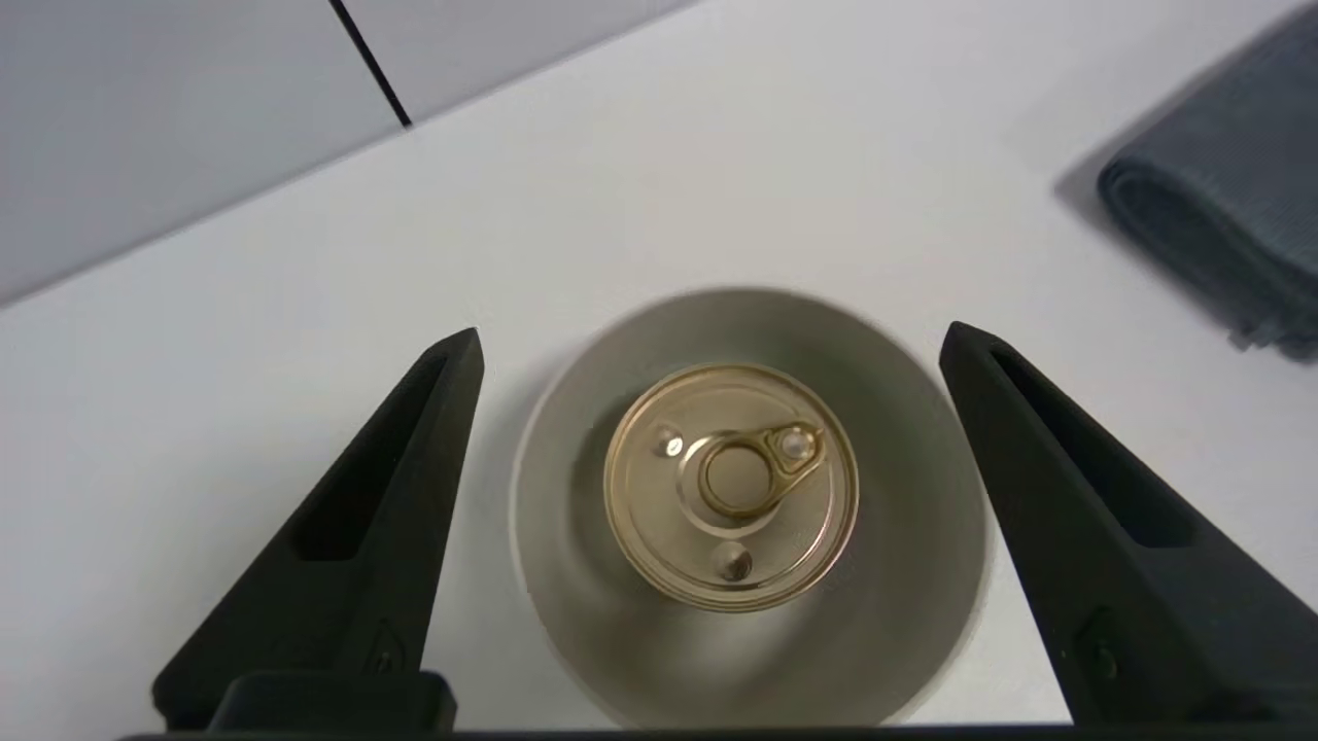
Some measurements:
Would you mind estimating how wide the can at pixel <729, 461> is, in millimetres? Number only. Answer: 73
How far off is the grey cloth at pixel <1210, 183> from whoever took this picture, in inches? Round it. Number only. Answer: 9
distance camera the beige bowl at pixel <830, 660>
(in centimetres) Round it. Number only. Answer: 18
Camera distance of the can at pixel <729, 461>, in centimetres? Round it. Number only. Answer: 20
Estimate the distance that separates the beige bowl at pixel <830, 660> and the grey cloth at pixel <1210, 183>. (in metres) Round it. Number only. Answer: 0.21
